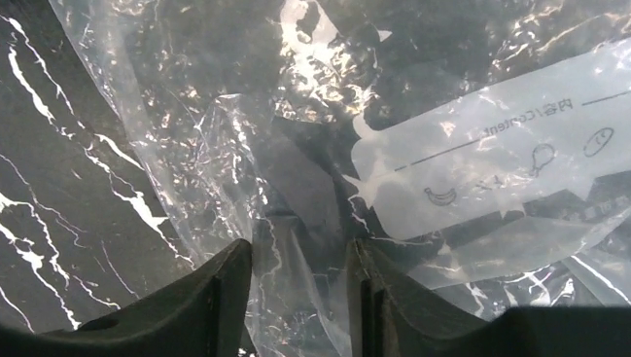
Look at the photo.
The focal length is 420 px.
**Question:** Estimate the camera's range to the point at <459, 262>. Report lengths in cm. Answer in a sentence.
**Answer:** The z-distance from the camera to the point at <459, 262> is 14.5 centimeters.

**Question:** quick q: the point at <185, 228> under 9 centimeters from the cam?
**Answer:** no

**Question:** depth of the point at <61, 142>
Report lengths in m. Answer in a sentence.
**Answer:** In this image, the depth of the point at <61, 142> is roughly 0.159 meters.

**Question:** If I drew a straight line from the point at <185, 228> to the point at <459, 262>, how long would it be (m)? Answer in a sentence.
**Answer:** Going straight from the point at <185, 228> to the point at <459, 262> covers 0.102 meters.

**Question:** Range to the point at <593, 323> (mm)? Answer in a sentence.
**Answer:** The point at <593, 323> lies at roughly 33 millimeters from the camera.

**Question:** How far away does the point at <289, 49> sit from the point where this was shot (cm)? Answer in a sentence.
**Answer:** From where the picture was taken, the point at <289, 49> is about 13.2 centimeters away.

